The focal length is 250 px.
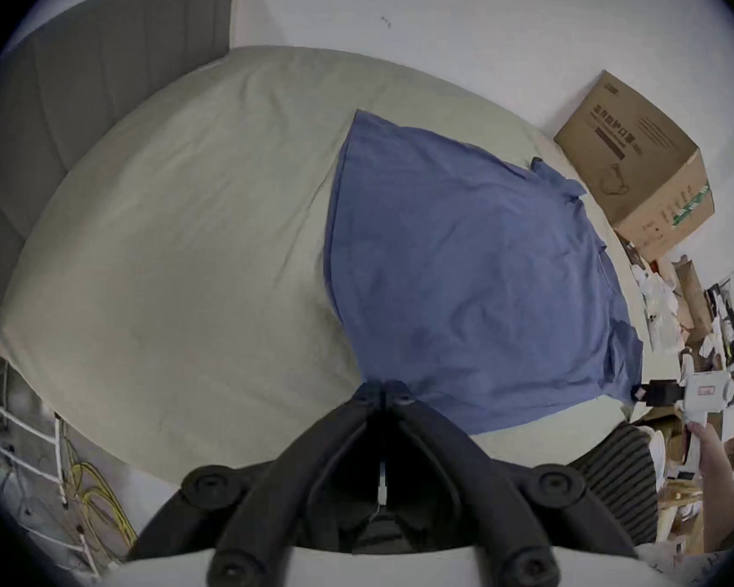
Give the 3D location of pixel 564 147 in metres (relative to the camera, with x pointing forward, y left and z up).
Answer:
(0.770, -0.914, 0.676)

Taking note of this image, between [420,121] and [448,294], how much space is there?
39.8 cm

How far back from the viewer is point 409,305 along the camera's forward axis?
0.234m

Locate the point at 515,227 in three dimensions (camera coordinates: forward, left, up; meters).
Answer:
(0.334, -0.231, 0.102)

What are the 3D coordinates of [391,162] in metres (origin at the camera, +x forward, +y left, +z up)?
(0.327, -0.034, 0.191)

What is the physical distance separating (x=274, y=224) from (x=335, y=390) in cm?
17.3

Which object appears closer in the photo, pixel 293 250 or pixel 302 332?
pixel 302 332

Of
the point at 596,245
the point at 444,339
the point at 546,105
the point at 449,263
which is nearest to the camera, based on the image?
the point at 444,339

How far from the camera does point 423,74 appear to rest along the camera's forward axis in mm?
661

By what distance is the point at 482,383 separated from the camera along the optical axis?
0.215 metres

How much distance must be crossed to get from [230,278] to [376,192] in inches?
7.70

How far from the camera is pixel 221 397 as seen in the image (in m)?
0.167

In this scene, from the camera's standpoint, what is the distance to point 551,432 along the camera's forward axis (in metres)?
0.208

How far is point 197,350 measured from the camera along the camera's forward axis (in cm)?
17.6

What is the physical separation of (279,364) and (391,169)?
285mm

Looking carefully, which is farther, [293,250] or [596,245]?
[596,245]

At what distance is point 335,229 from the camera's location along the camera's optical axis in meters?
0.253

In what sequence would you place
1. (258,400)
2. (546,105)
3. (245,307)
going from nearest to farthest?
1. (258,400)
2. (245,307)
3. (546,105)

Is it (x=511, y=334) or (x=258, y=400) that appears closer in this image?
(x=258, y=400)

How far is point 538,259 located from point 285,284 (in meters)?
0.350

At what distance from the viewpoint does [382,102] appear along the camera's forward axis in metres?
0.431

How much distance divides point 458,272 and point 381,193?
13.4 centimetres

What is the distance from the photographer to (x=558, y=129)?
779mm
